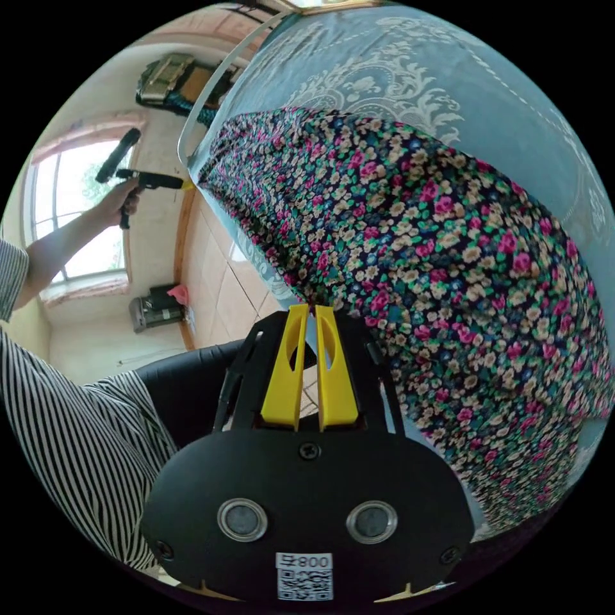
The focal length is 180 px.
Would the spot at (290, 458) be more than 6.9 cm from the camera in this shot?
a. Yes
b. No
b
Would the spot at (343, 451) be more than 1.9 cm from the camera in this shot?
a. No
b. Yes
b
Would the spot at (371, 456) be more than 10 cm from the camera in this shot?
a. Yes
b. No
b
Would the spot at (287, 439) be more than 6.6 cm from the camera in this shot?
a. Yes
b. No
b
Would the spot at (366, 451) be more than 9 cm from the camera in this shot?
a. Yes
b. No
b
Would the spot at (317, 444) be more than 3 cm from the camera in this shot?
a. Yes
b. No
a
